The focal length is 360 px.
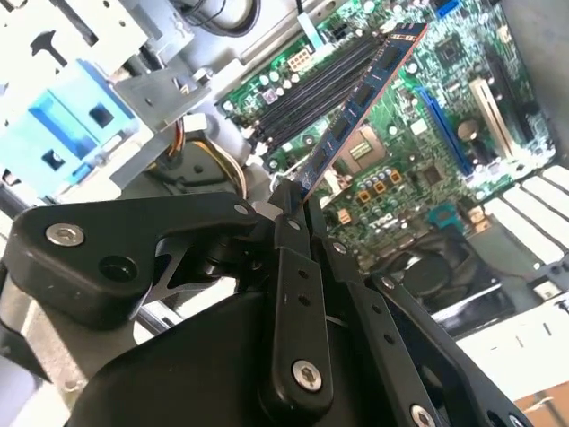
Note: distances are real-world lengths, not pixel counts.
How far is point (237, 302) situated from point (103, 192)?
18.0 cm

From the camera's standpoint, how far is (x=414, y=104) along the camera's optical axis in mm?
336

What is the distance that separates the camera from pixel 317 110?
334 mm

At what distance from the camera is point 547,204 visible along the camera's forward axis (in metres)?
0.329

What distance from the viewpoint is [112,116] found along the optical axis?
0.194 m

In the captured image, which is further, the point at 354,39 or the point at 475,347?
the point at 354,39

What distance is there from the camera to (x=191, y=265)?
0.110 metres

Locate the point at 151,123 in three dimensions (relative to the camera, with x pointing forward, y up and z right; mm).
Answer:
(210, 54, -79)

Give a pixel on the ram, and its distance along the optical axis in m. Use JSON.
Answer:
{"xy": [361, 102], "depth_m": 0.144}

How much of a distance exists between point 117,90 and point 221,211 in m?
0.135

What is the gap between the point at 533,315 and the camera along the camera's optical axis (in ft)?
0.816

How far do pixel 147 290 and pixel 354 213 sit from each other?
0.338 meters

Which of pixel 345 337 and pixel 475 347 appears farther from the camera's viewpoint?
pixel 475 347

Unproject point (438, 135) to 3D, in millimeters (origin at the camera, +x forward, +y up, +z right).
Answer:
(349, 77, 152)

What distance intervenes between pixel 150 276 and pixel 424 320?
0.255ft

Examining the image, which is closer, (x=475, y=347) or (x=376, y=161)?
(x=475, y=347)

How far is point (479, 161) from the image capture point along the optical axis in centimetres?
35.6

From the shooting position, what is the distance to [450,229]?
0.331 metres
